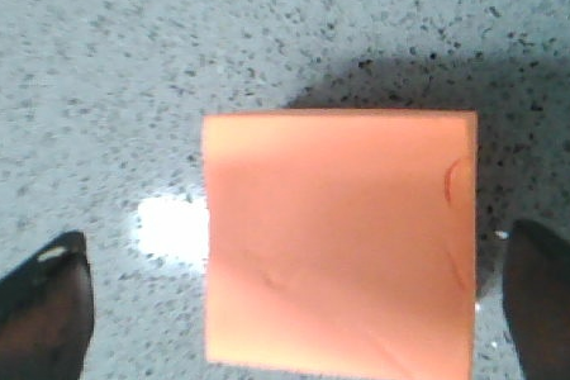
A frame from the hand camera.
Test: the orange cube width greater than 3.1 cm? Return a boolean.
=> True
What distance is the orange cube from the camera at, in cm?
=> 12.0 cm.
